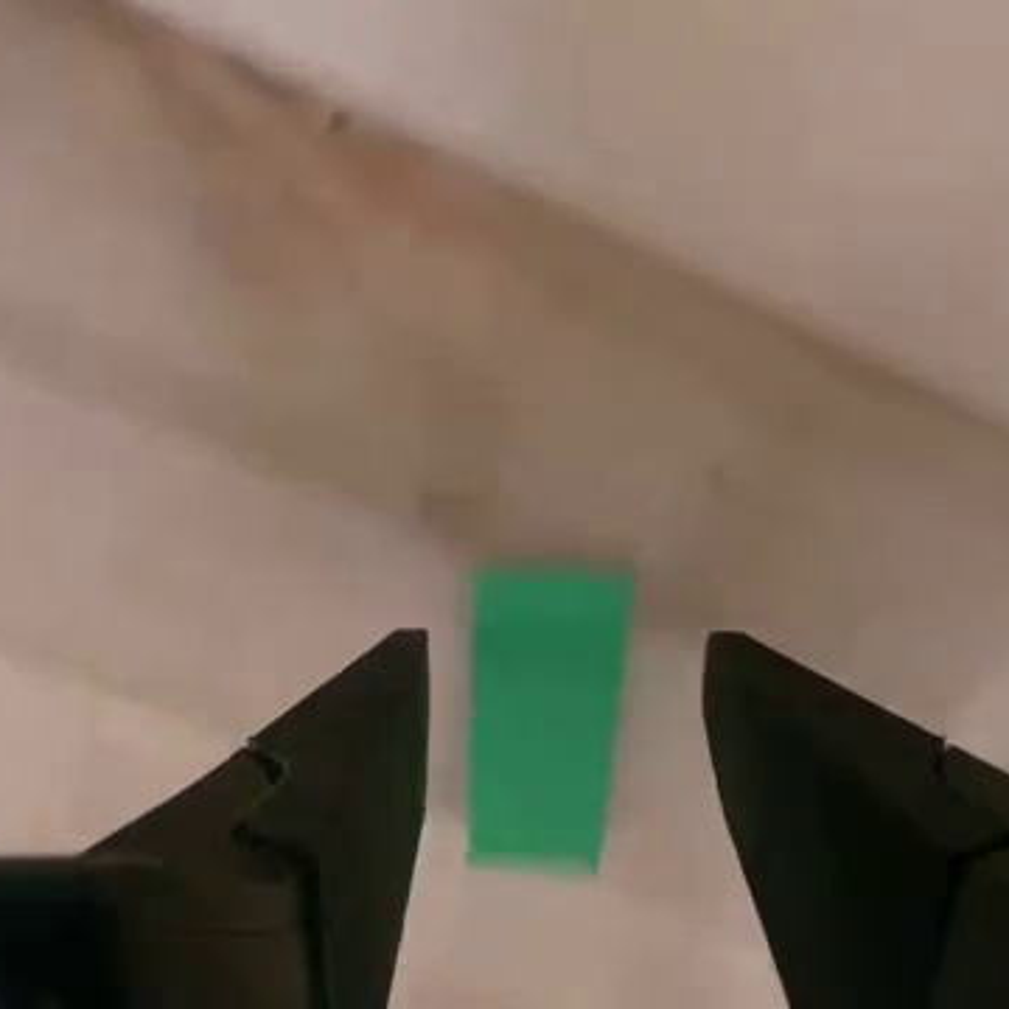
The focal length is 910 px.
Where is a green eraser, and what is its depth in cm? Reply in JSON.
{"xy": [550, 606], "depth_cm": 11.4}
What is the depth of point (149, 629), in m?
0.123
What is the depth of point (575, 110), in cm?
8.5
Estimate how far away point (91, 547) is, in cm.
11.8
